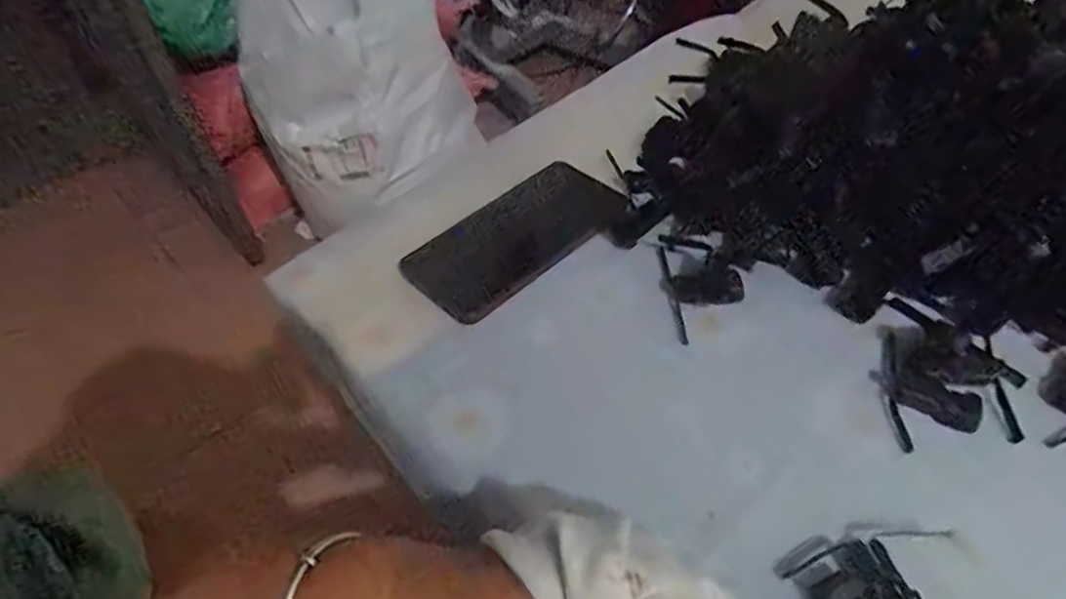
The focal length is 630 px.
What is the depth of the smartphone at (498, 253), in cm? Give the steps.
Opposite edges: (427, 297), (605, 183)
Real size parallel to the image plane ≈ 15.4 cm
Size in pixels = √((605 − 427)² + (297 − 183)²) = 211 px
Depth = focal length × real size ÷ size in pixels = 630 × 15.4 ÷ 211 = 46.0 cm
